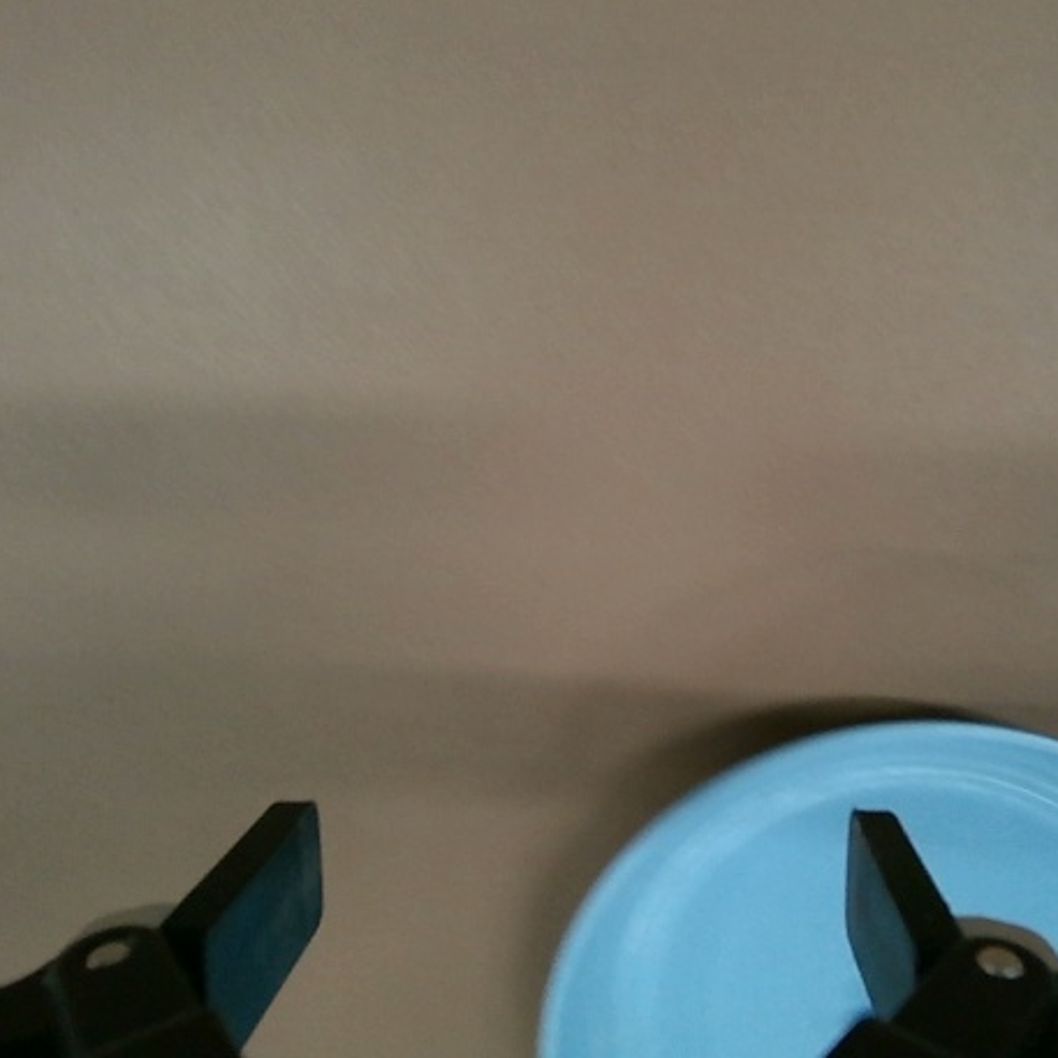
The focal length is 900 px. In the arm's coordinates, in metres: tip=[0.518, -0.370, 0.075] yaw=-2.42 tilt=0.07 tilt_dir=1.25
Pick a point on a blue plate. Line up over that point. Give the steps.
Blue plate: pixel (704, 952)
Where the gripper would land: (622, 702)
Gap right in the picture ≈ 0.023 m
Gap up in the picture ≈ -0.069 m
Picture right, in the arm's axes = (cos(yaw), sin(yaw)) = (cos(-2.42), sin(-2.42)) = (-0.751, -0.661)
Picture up, in the arm's axes = (-sin(yaw), cos(yaw)) = (0.661, -0.751)
Move = gap right × picture right + gap up × picture up = 0.023 × (-0.751, -0.661) + (-0.069) × (0.661, -0.751) = (-0.063, 0.037) m
Target = tip + move = (0.518, -0.370) + (-0.063, 0.037) = (0.455, -0.333) m
Distance to move = √((-0.063)² + 0.037²) = 0.073 m
Lined up before moving (within 0.02 m)? 0.073 ≥ 0.02, so no
